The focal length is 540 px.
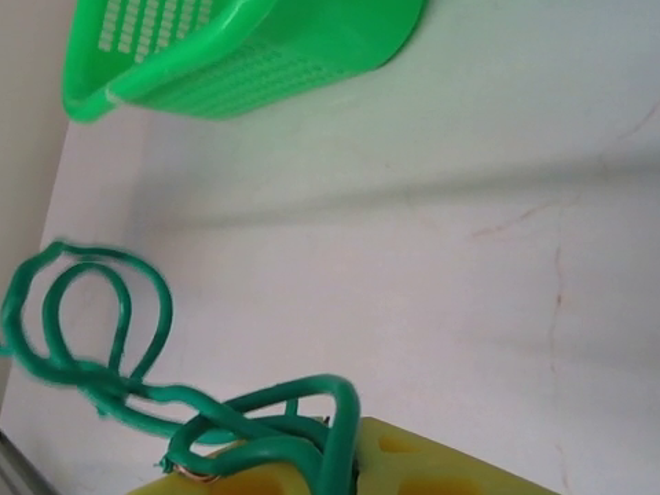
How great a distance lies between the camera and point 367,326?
0.243 m

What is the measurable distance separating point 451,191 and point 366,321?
0.069 meters

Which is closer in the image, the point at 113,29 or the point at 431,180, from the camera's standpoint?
the point at 431,180

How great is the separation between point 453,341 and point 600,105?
0.101 m

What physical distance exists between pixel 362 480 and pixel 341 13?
202mm

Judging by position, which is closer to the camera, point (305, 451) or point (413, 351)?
point (305, 451)

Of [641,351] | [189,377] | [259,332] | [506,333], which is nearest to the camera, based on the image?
[641,351]

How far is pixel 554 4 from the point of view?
0.208 m

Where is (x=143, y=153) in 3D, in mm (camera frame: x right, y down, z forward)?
(-168, -85, 488)

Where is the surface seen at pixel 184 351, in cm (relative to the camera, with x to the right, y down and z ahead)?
(-9.6, 6.9, 35.8)

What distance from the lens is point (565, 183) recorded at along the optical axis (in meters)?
0.189

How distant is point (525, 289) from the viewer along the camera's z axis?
192mm

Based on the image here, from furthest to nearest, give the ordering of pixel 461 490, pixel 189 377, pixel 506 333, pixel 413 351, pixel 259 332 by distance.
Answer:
pixel 189 377, pixel 259 332, pixel 413 351, pixel 506 333, pixel 461 490

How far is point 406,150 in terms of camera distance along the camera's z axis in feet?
0.819

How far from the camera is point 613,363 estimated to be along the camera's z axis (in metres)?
0.165

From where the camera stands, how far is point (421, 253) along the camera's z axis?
230 millimetres

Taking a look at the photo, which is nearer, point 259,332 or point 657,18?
point 657,18

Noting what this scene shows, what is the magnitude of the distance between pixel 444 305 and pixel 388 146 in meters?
0.086

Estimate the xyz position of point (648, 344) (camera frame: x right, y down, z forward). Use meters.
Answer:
(0.095, 0.029, 0.159)

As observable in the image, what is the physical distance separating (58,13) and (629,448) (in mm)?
833

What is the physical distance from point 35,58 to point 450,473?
815mm

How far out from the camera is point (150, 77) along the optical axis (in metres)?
0.243

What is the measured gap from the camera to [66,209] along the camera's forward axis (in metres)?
0.624
